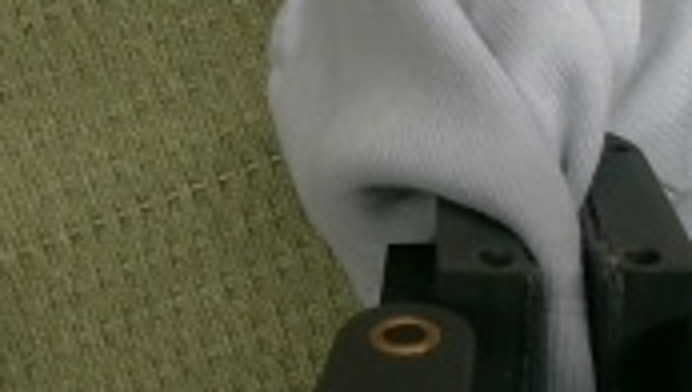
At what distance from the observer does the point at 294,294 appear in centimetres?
41.1

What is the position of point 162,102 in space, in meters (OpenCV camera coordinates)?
(-0.084, -0.044, 0.414)

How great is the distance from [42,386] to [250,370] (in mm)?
94

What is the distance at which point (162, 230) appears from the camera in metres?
0.41

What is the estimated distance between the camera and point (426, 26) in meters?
0.10

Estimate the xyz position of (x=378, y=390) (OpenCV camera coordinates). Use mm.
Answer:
(3, 15, 68)

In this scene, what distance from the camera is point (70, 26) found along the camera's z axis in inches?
16.32

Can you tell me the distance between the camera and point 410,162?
98 millimetres

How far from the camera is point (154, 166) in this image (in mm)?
414

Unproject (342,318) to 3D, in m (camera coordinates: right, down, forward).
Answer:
(-0.001, 0.056, 0.410)

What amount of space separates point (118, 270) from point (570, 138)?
34.6 centimetres

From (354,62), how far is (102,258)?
1.073 ft

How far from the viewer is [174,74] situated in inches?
16.27

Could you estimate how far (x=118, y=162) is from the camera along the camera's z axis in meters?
0.41

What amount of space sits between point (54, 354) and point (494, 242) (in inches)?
14.42

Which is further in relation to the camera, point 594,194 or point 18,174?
point 18,174

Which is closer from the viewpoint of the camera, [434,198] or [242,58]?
[434,198]

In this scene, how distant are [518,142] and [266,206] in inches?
12.79

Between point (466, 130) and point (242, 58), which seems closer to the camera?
point (466, 130)

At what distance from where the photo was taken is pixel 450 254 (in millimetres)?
85
